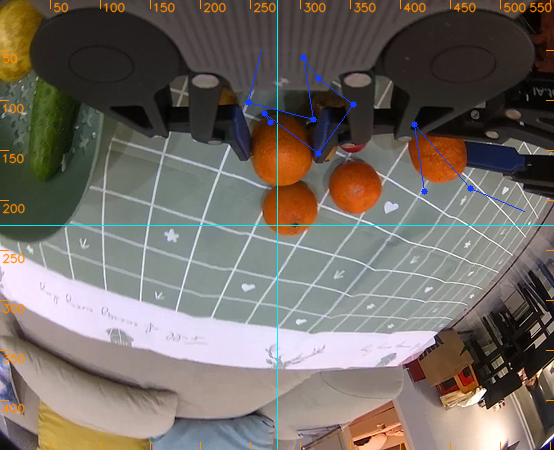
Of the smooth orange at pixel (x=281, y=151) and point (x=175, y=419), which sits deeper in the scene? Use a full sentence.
Of the smooth orange at pixel (x=281, y=151) and point (x=175, y=419), the one with the larger depth is point (x=175, y=419).
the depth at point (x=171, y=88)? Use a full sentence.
Seen from the camera, point (x=171, y=88) lies at a depth of 0.155 m.
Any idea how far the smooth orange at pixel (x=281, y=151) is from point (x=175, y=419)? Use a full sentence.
Taking depth into account, the smooth orange at pixel (x=281, y=151) and point (x=175, y=419) are 0.904 m apart.
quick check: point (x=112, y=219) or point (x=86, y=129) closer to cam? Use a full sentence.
Of the two, point (x=112, y=219) and point (x=86, y=129), the one nearest the camera is point (x=86, y=129).
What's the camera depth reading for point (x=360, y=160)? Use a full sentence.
From the viewpoint of this photo, point (x=360, y=160) is 0.216 m away.
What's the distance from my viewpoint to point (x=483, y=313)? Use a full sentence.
Point (x=483, y=313) sits 1.781 m from the camera.
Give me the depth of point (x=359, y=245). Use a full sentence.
The range from the camera to point (x=359, y=245) is 0.273 m.
